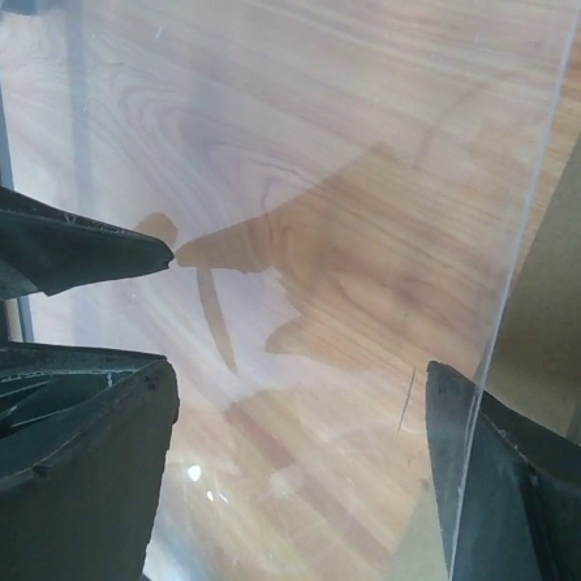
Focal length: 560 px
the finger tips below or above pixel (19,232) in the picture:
below
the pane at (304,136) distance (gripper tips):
3 in
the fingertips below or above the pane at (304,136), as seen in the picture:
below
